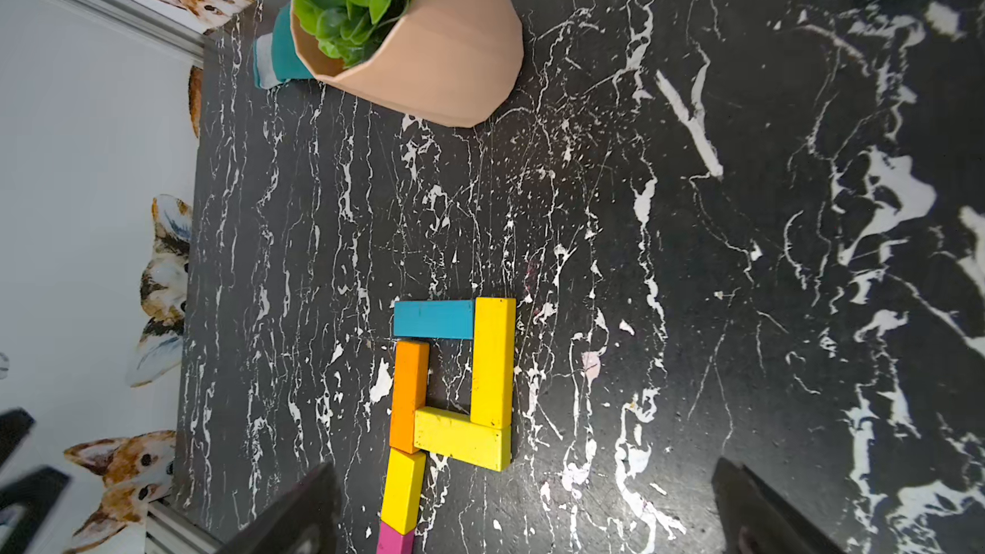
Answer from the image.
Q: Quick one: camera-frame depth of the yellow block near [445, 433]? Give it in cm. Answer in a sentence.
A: The yellow block near [445, 433] appears at a camera distance of 31.1 centimeters.
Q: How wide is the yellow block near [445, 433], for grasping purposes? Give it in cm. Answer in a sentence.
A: From the image, the width of the yellow block near [445, 433] is estimated at 3.3 centimeters.
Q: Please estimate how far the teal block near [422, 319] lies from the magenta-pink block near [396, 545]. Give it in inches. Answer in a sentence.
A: The 3D distance between the teal block near [422, 319] and the magenta-pink block near [396, 545] comes to 7.3 inches.
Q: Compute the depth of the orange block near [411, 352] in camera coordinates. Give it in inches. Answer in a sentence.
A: The orange block near [411, 352] sits 13.2 inches from the camera.
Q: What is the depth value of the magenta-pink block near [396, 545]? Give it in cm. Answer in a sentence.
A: From the lens, the magenta-pink block near [396, 545] is about 33.2 centimeters away.
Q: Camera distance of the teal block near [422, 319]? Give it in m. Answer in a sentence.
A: Measured from the camera, the teal block near [422, 319] is 0.332 meters away.
